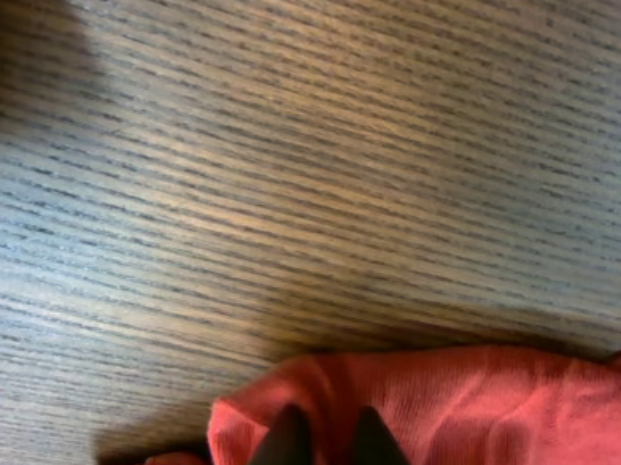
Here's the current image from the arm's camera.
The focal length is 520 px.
The z-distance from the camera to the surface at <364, 462> is 71 millimeters.
Judging by eye, the surface at <610, 13> is 81 millimeters from the camera.
From the lens, the surface at <493, 24> is about 82 millimeters away.
Relative to the camera, the surface at <345, 42> sits at a depth of 84 millimeters.
Between the surface at <326, 89> and the surface at <81, 354>, the object deeper in the scene is the surface at <81, 354>.
The distance between the camera and the surface at <413, 149> comes out to 92 millimeters.
The estimated distance from the surface at <345, 42> to the surface at <493, 24> is 24 millimeters.
Going straight from the surface at <326, 89> to the surface at <81, 354> covers 77 millimeters.
